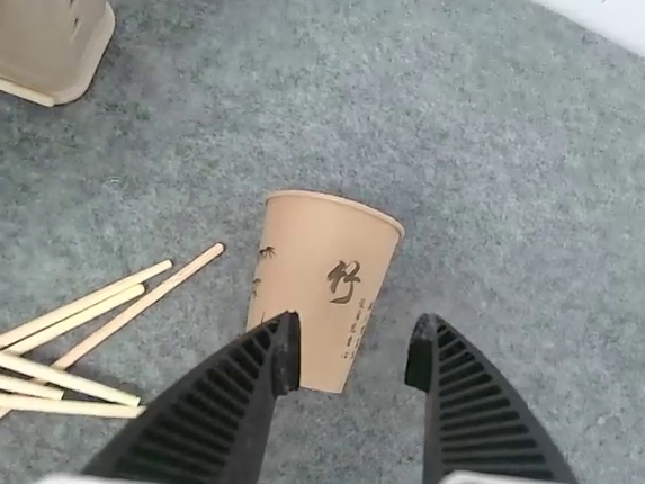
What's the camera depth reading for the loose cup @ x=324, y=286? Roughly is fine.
9 inches.

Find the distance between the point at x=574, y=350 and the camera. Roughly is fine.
14 inches.

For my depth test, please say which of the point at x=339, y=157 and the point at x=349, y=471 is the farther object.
The point at x=339, y=157.

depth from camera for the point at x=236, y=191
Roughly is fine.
12 inches.

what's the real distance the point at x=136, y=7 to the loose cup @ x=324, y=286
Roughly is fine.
8 inches.

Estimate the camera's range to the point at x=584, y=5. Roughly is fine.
16 inches.

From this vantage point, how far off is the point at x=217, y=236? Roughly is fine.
11 inches.

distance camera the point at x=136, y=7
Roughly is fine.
12 inches.

